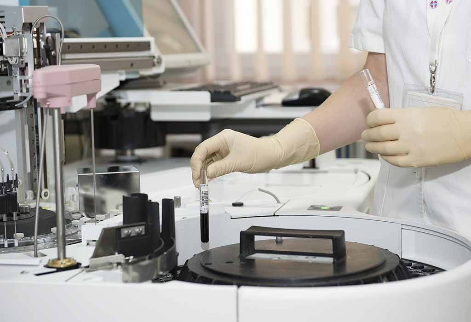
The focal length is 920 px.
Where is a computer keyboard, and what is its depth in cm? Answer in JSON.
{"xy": [232, 89], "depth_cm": 245.2}
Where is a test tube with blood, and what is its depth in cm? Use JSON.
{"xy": [203, 207], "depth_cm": 129.3}
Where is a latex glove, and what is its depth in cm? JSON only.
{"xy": [255, 150], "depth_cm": 153.5}
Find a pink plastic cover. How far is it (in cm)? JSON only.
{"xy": [66, 84], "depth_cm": 110.3}
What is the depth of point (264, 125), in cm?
272.2
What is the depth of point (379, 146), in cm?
148.8
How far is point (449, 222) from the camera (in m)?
1.52
